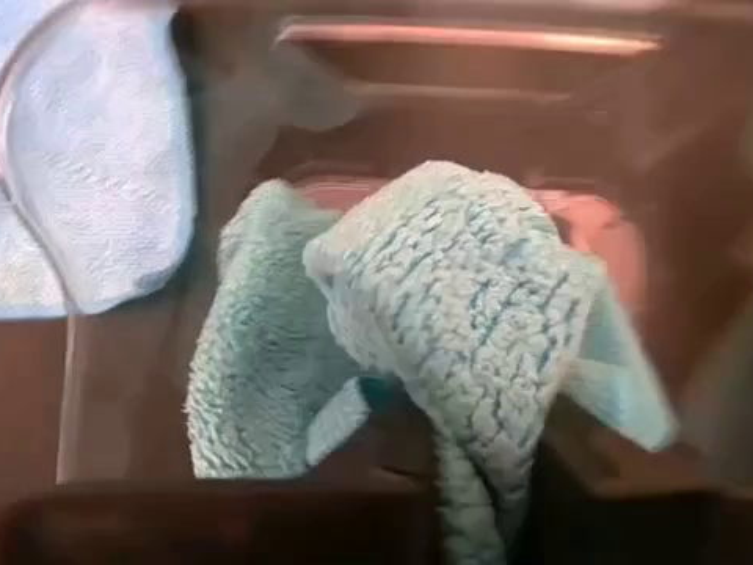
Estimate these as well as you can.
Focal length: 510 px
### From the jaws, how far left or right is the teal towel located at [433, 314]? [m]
0.008 left

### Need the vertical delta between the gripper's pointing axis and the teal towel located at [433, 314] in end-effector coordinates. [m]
0.022 up

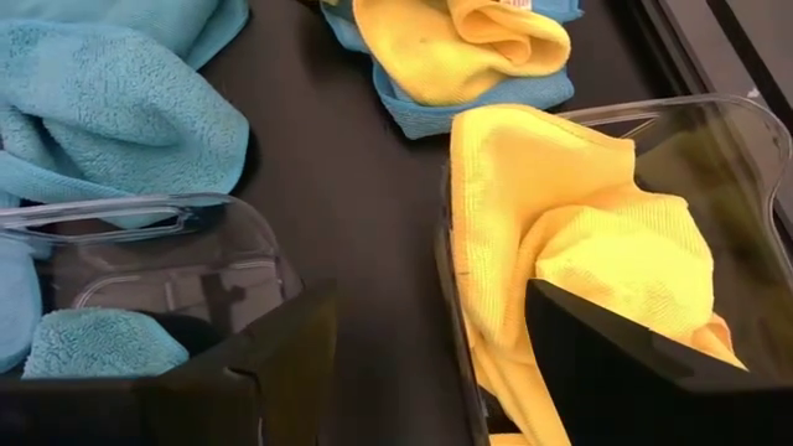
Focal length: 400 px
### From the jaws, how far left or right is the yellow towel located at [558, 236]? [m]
0.070 right

